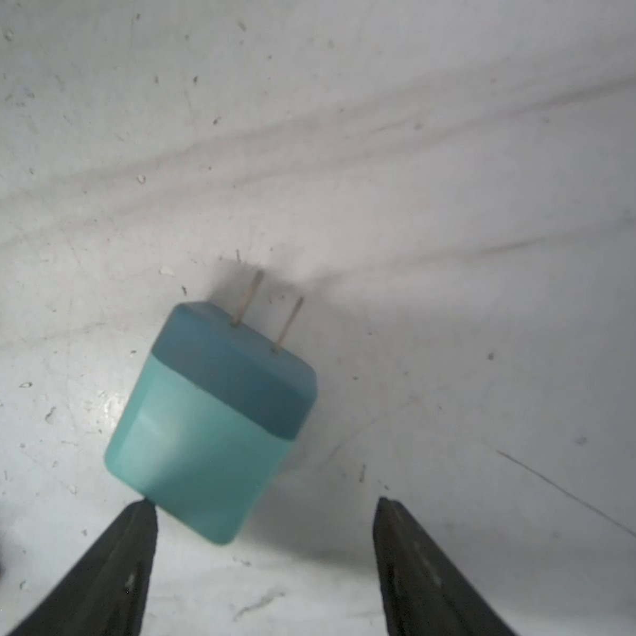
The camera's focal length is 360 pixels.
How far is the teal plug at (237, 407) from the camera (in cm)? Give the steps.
Physical size ≈ 3.9 cm
Edge pixels: (150, 353), (293, 442)
Size in the image = √((293 - 150)² + (442 - 353)²) = 168 px
Distance from the camera = focal length × physical size / size in the image = 360 × 3.9 / 168 = 8.4 cm
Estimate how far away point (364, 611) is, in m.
0.111
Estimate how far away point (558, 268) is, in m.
0.095
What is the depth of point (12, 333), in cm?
12.0
